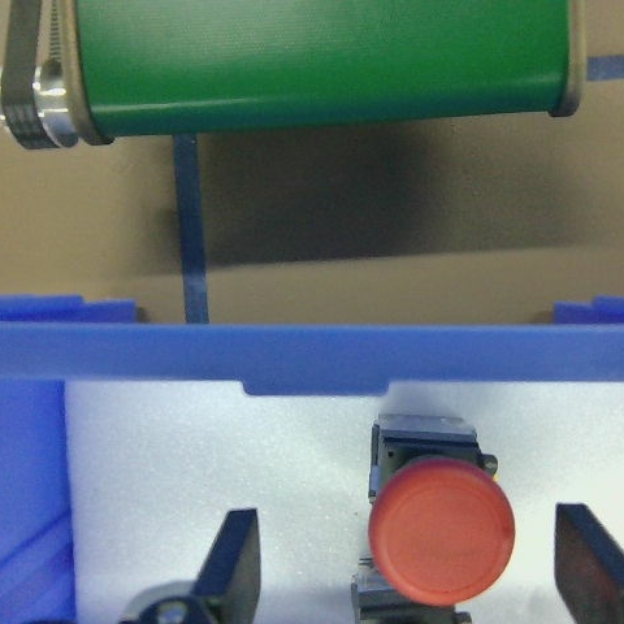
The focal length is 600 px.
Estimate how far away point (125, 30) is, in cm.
18.7
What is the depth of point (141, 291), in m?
0.262
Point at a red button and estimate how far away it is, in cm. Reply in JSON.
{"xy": [442, 529], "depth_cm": 17.6}
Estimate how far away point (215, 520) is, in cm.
24.5
